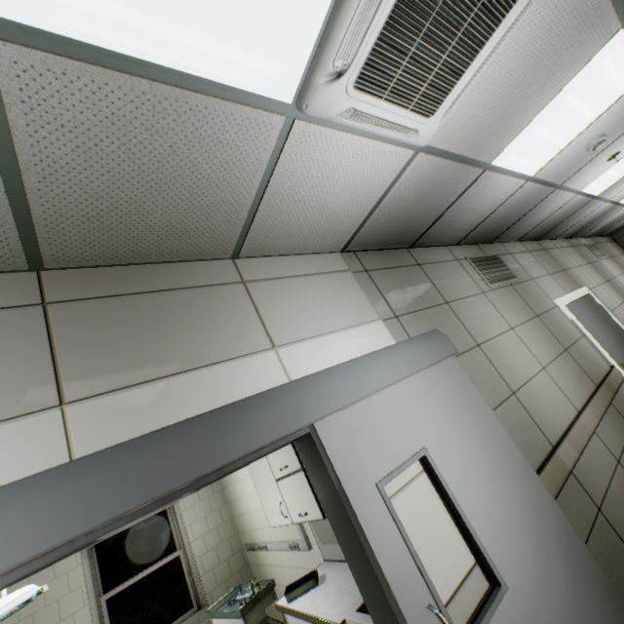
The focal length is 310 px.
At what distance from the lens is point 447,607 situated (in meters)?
1.49

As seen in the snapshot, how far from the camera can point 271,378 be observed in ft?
5.72

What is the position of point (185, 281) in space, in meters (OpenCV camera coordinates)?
(-0.75, -0.18, 1.84)

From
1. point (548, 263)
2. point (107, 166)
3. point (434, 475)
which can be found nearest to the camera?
point (107, 166)

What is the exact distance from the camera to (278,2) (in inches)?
40.8

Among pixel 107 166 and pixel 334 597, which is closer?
pixel 107 166

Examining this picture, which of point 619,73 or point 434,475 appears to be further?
point 619,73

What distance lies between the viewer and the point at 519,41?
1.64 m

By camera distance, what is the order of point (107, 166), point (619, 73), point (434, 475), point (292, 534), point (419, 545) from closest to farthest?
point (107, 166) → point (419, 545) → point (434, 475) → point (619, 73) → point (292, 534)

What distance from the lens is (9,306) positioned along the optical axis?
136 centimetres

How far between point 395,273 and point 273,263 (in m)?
1.26

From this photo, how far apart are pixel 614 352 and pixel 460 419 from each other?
3949 mm

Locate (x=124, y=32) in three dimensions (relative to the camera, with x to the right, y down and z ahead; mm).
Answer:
(-558, -831, 928)

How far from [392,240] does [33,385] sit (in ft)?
8.92

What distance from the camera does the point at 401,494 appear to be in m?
1.71

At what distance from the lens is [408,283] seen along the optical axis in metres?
2.95

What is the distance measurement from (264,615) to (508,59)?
7.30m

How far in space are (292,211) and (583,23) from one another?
192 centimetres

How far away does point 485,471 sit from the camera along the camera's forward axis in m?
1.97

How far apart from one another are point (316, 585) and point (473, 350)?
2569mm

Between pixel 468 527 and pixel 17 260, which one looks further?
pixel 468 527

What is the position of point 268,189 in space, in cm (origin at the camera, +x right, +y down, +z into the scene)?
(-24, -67, 171)

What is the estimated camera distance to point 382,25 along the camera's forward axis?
1196mm
